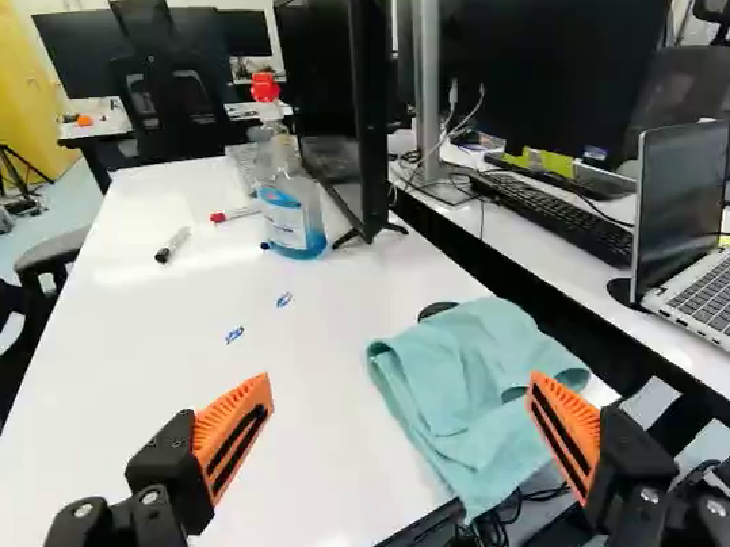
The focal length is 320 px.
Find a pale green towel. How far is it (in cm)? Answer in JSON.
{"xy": [473, 385], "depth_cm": 33.2}
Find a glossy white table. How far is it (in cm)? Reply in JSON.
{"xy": [316, 461], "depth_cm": 29.0}
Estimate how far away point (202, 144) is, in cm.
135.2
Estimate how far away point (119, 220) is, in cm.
66.0
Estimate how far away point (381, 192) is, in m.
0.512
